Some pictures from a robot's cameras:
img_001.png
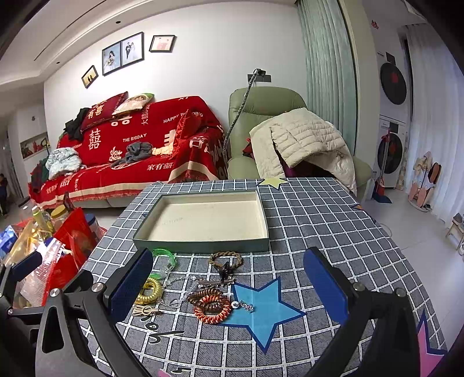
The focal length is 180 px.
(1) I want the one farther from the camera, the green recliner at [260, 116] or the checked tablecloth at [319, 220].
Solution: The green recliner, it's more distant.
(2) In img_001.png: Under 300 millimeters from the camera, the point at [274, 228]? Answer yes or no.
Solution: No
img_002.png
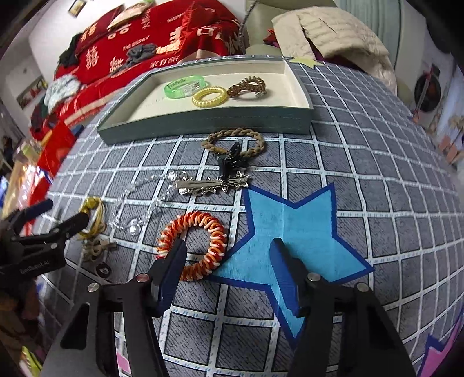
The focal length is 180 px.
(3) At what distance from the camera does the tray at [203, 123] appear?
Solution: About 187 millimeters.
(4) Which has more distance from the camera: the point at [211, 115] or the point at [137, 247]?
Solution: The point at [211, 115] sits farther back.
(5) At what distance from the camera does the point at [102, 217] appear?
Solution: 159 millimeters from the camera.
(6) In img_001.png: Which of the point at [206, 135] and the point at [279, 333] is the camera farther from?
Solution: It's the point at [206, 135].
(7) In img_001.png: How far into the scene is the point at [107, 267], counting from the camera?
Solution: 311 millimeters, roughly.
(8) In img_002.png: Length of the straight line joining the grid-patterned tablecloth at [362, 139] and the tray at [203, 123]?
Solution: Straight line: 201 millimeters.
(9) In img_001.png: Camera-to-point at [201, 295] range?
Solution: About 261 millimeters from the camera.
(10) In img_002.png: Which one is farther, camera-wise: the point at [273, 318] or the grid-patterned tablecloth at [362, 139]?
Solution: It's the grid-patterned tablecloth at [362, 139].
